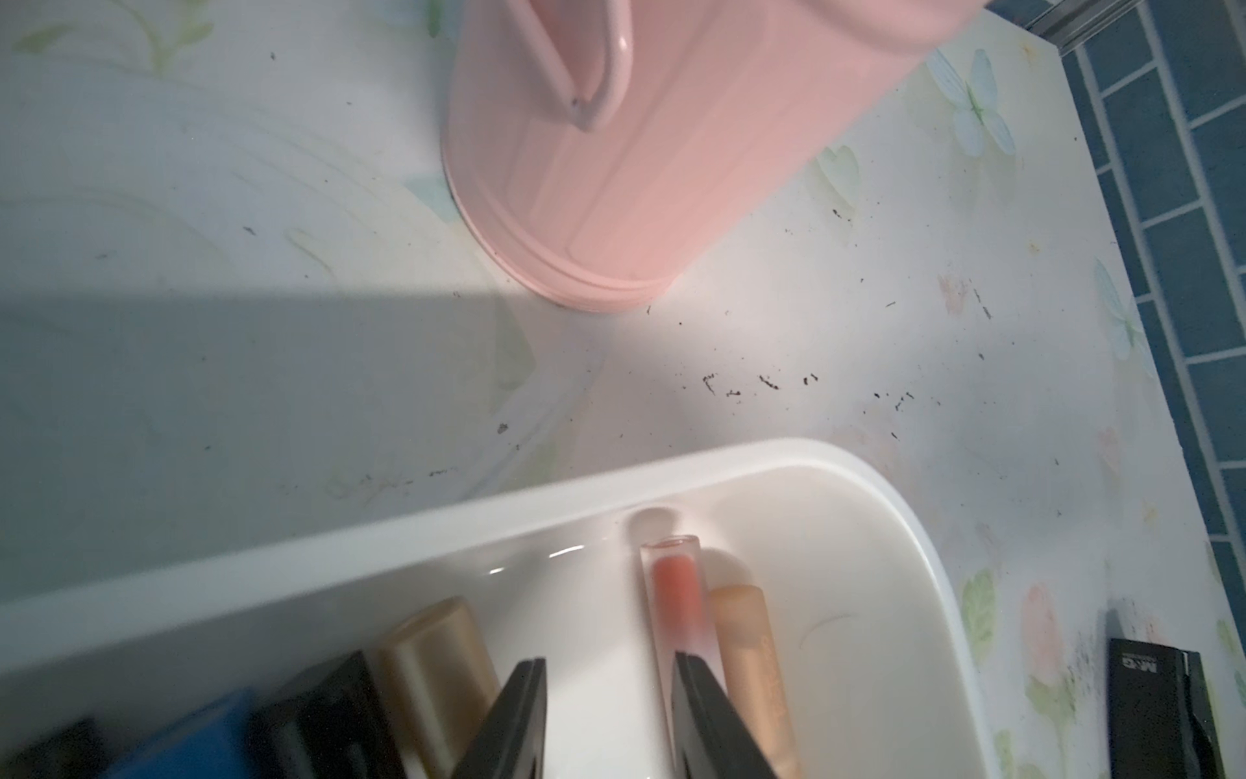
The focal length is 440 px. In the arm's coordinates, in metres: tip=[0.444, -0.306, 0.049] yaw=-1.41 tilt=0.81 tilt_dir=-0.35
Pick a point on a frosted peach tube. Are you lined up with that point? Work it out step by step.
Frosted peach tube: at (748, 648)
Where the gripper would land, going straight down: (558, 631)
Error right in the image ≈ 0.053 m
Error up in the image ≈ -0.007 m
Image right, in the arm's axes = (cos(yaw), sin(yaw)) = (cos(-1.41), sin(-1.41)) = (0.160, -0.987)
Image up, in the arm's axes = (-sin(yaw), cos(yaw)) = (0.987, 0.160)
Move = error right * image right + error up * image up = 0.053 * (0.160, -0.987) + (-0.007) * (0.987, 0.160) = (0.002, -0.053) m
New position = tip + move = (0.444, -0.306) + (0.002, -0.053) = (0.446, -0.359) m
Distance to move = sqrt(0.002^2 + (-0.053)^2) = 0.053 m
Lined up (within 0.02 m)? 0.053 >= 0.02, so no
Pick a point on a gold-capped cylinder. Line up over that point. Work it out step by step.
Gold-capped cylinder: at (439, 654)
Where the gripper would land, going straight down: (558, 631)
Error right in the image ≈ -0.033 m
Error up in the image ≈ 0.001 m
Image right, in the arm's axes = (cos(yaw), sin(yaw)) = (cos(-1.41), sin(-1.41)) = (0.160, -0.987)
Image up, in the arm's axes = (-sin(yaw), cos(yaw)) = (0.987, 0.160)
Move = error right * image right + error up * image up = -0.033 * (0.160, -0.987) + 0.001 * (0.987, 0.160) = (-0.004, 0.033) m
New position = tip + move = (0.444, -0.306) + (-0.004, 0.033) = (0.440, -0.273) m
Distance to move = sqrt((-0.004)^2 + 0.033^2) = 0.033 m
Already lined up (within 0.02 m)? 0.033 >= 0.02, so no
